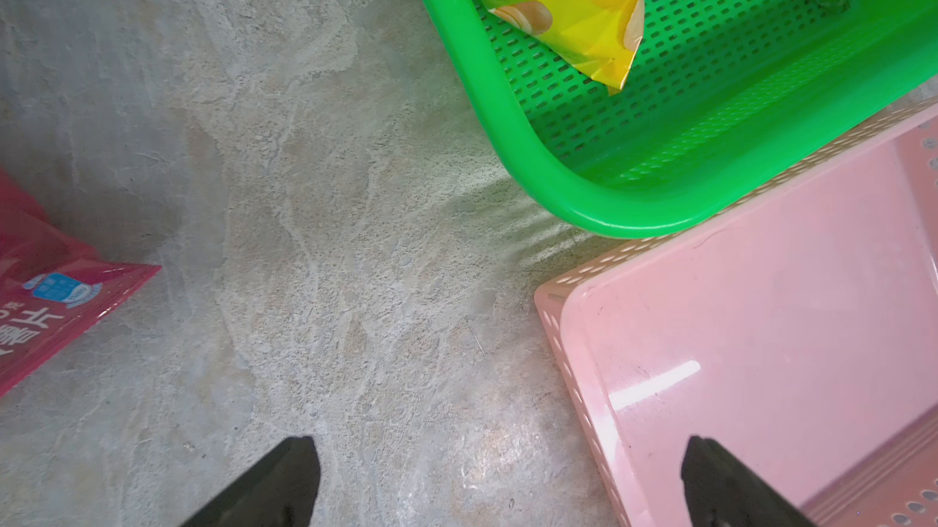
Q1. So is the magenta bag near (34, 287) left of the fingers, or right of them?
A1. left

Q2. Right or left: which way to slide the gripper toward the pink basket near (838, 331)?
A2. right

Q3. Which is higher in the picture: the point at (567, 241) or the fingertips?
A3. the point at (567, 241)

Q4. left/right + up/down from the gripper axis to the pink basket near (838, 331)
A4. right: 9.4 inches; down: 4.1 inches

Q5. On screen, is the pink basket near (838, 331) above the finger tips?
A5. yes

